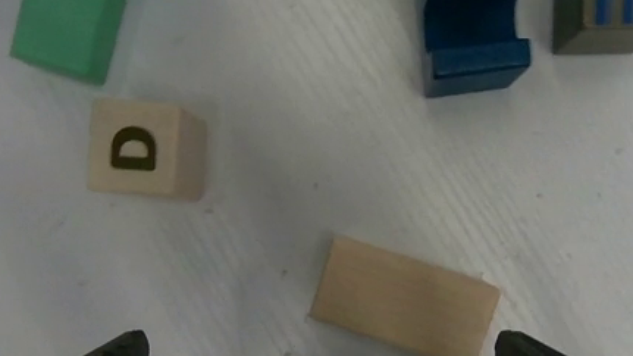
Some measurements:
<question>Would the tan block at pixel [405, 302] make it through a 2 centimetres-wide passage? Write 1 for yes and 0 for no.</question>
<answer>0</answer>
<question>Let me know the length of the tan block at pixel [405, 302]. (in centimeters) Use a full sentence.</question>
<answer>The real-world length of the tan block at pixel [405, 302] comes to approximately 5.8 centimetres.</answer>
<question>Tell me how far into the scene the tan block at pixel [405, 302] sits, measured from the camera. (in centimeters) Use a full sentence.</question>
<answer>Relative to the camera, the tan block at pixel [405, 302] sits at a depth of 19.3 centimetres.</answer>
